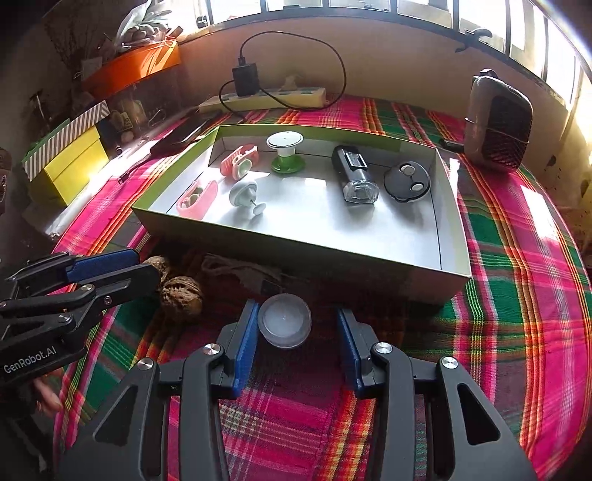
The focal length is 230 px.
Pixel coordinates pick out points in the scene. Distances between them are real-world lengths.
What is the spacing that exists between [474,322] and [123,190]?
1.311 ft

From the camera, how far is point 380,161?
206mm

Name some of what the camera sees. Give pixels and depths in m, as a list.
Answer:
- round white tea-light (284, 325): 0.105 m
- open box (296, 255): 0.123 m

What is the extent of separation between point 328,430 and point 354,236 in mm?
127

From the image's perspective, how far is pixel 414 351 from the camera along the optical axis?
0.349ft

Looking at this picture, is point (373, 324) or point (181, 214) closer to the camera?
point (373, 324)

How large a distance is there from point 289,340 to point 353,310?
46mm

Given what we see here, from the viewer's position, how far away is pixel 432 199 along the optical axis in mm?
178

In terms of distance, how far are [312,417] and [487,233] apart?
0.669ft

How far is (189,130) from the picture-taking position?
0.305 m

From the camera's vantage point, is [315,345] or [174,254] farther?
[174,254]

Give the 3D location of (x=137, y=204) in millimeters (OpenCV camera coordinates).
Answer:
(-129, -36, 154)

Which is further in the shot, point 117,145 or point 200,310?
point 117,145

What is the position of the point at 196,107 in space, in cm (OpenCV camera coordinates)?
(-22.7, -32.7, 41.7)

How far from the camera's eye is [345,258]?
0.370 feet

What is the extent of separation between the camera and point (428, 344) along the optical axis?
10.8cm

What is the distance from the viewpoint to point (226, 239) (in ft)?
0.441

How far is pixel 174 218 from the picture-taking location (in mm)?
136
